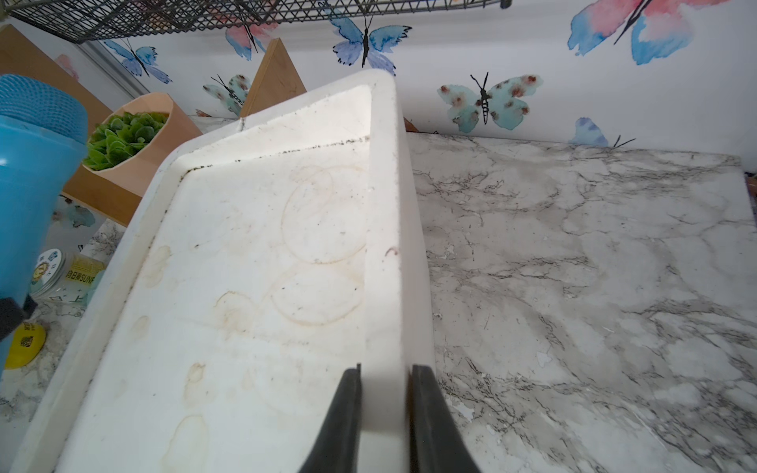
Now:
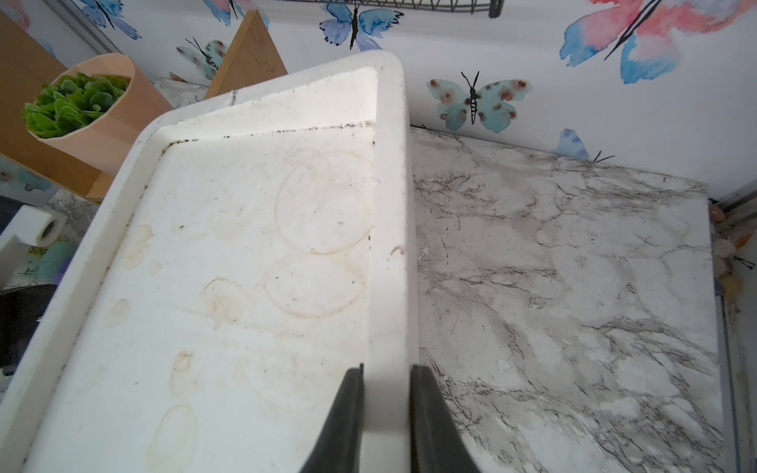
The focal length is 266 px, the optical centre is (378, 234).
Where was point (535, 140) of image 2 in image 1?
[550, 133]
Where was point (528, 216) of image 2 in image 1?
[551, 206]
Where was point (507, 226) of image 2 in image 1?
[531, 218]
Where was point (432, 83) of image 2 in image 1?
[442, 89]
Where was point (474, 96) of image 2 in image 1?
[485, 96]
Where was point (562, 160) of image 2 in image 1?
[580, 149]
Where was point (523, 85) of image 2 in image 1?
[533, 80]
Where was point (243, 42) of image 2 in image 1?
[268, 67]
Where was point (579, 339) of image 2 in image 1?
[621, 325]
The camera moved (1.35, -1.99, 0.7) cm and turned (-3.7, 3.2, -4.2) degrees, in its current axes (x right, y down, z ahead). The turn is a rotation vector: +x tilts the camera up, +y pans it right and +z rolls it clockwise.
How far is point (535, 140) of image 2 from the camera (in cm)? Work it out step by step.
Same point in image 1: (550, 133)
Lens distortion: small
With the camera's turn undone = (550, 133) rotated by (3.7, -3.2, 4.2) degrees = (541, 129)
Disparity in y = 129 - 140 = -11 px
Pixels from centre = 129 - 234 = -105 px
Depth = (focal length × move down - pixels from centre × move ahead) / disparity = (266 × (-1.99) - (-105) × 0.7) / (-11) = (-529.34 - (-73.5)) / (-11) = -455.84 / (-11) = 41.4 cm
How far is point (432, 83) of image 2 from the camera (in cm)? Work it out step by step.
Same point in image 1: (442, 89)
Lens distortion: small, but non-square pixels can throw off triangulation
Depth by eye ≈ 40.9 cm
